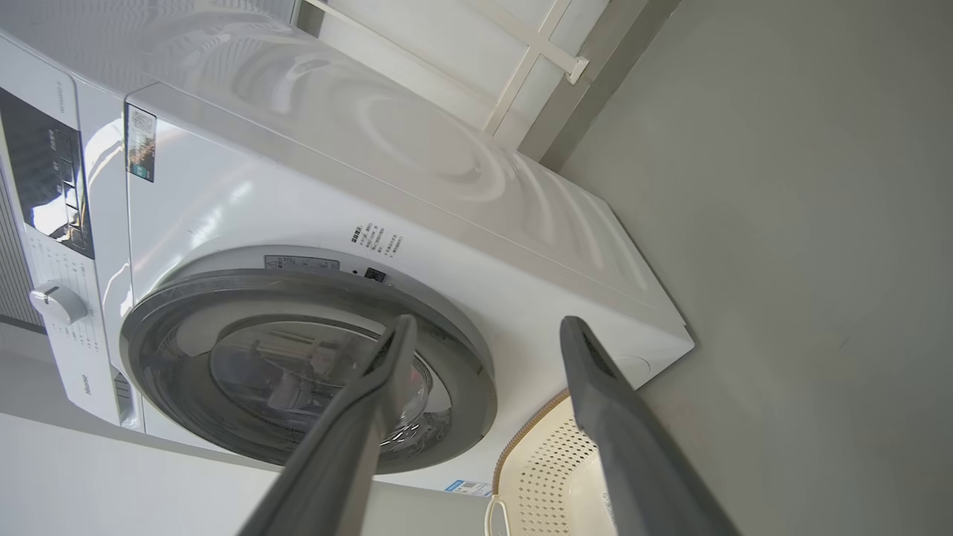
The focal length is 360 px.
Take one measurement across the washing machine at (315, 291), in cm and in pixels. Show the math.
Physical size ~ 63.8 cm
Edges: (271, 463), (373, 71)
Size in pixels = sqrt((373 - 271)**2 + (463 - 71)**2) = 405 px
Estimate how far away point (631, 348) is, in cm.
48.1
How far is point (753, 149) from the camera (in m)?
0.51
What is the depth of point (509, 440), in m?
0.63
